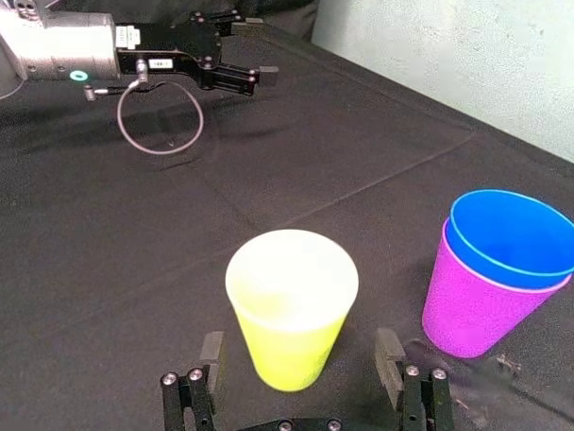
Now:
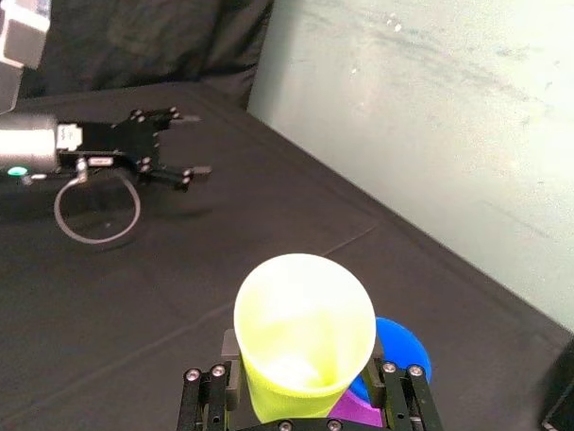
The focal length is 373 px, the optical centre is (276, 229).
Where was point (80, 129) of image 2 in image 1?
[138, 30]
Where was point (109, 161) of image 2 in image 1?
[170, 63]
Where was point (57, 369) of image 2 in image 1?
[124, 270]
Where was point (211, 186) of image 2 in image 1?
[277, 108]
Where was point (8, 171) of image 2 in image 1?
[71, 74]
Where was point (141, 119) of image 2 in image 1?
[201, 20]
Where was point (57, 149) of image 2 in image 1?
[116, 49]
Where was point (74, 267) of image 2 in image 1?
[139, 181]
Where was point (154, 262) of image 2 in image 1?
[220, 176]
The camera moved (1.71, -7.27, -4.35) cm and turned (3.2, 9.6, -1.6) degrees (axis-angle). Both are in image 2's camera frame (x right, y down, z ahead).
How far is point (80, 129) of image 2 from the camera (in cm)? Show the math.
In image 1: (138, 30)
Lens distortion: small
Corrected for the turn = (138, 30) rotated by (-3.2, -9.6, 1.6) degrees = (73, 37)
Parallax in y = 37 - 129 = -92 px
Pixels from centre = 37 - 229 = -192 px
Depth = (focal length * move down - pixels from centre * move ahead) / parallax = (373 * (-7.27) - (-192) * (-4.35)) / (-92) = (-2711.71 - 835.2) / (-92) = -3546.91 / (-92) = 38.6 cm
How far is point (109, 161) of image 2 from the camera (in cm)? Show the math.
In image 1: (170, 63)
Lens distortion: small
Corrected for the turn = (170, 63) rotated by (-3.2, -9.6, 1.6) degrees = (107, 74)
Parallax in y = 74 - 161 = -87 px
Pixels from centre = 74 - 229 = -155 px
Depth = (focal length * move down - pixels from centre * move ahead) / parallax = (373 * (-7.27) - (-155) * (-4.35)) / (-87) = (-2711.71 - 674.25) / (-87) = -3385.96 / (-87) = 38.9 cm
